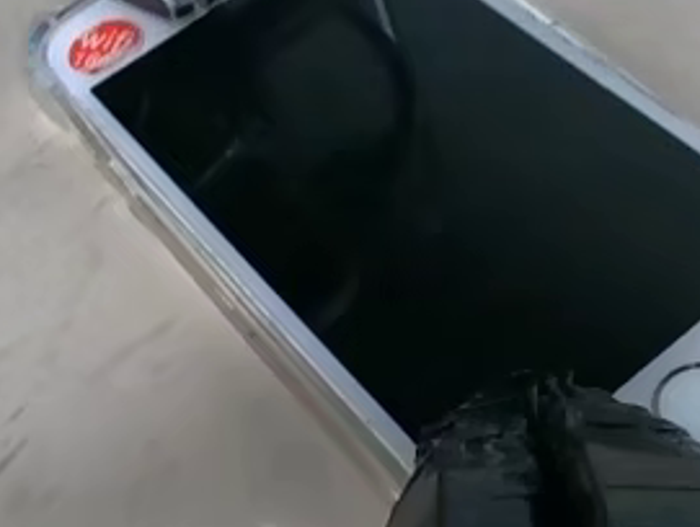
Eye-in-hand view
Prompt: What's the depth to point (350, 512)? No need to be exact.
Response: 11 cm.

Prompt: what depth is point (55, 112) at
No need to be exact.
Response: 15 cm.

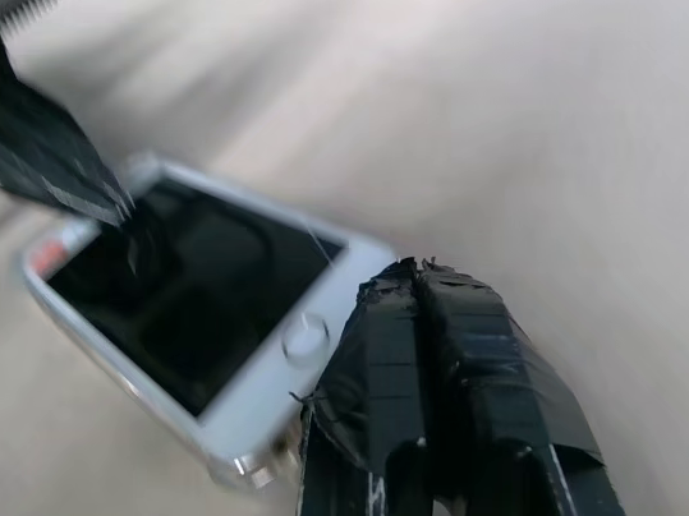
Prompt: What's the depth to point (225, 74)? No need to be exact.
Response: 21 cm.

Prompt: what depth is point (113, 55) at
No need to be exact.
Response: 24 cm.

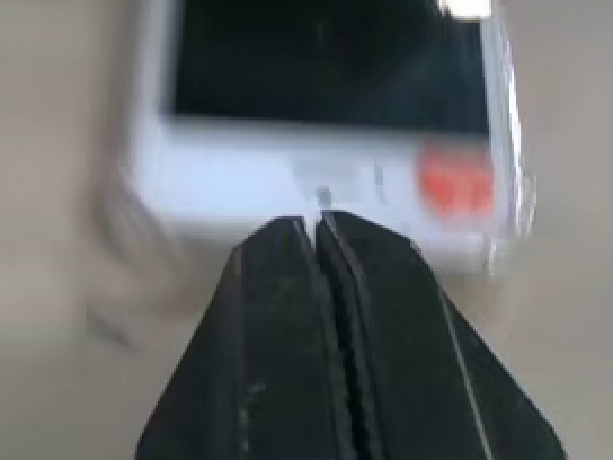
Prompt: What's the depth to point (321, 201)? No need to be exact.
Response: 13 cm.

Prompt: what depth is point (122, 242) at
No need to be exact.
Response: 12 cm.

